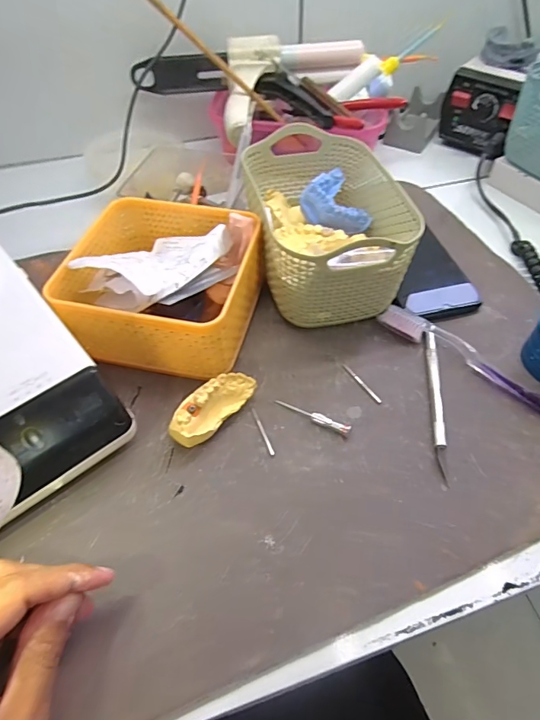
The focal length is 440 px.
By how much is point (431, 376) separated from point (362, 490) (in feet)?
0.359

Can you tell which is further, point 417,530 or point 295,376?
point 295,376

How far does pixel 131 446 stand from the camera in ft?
1.003

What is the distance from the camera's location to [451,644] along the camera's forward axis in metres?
0.859

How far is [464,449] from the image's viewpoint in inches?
11.68

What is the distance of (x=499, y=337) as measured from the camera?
1.183 feet

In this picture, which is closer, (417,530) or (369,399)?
(417,530)

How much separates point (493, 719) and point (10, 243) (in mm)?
1125

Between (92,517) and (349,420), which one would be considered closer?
(92,517)

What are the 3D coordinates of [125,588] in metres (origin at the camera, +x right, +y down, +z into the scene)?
(-0.082, 0.131, 0.250)

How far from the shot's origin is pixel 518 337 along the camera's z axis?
360 mm

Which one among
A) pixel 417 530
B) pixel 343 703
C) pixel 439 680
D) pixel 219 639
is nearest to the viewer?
pixel 219 639

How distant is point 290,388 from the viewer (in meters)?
0.335

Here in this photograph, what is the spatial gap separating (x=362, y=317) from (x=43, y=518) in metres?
0.273

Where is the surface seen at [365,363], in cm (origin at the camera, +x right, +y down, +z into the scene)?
(7.7, 0.4, 34.7)

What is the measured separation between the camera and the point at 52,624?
205mm

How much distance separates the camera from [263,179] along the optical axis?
0.422 m

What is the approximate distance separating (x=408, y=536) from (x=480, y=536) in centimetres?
4.6

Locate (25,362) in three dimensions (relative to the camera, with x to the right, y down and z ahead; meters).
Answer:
(-0.160, 0.003, 0.299)

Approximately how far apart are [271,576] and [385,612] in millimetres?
67

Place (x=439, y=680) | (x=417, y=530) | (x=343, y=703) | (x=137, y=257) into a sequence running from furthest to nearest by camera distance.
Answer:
(x=439, y=680) > (x=343, y=703) > (x=137, y=257) > (x=417, y=530)

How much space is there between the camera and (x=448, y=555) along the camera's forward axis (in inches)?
10.08

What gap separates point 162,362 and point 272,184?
0.213 m
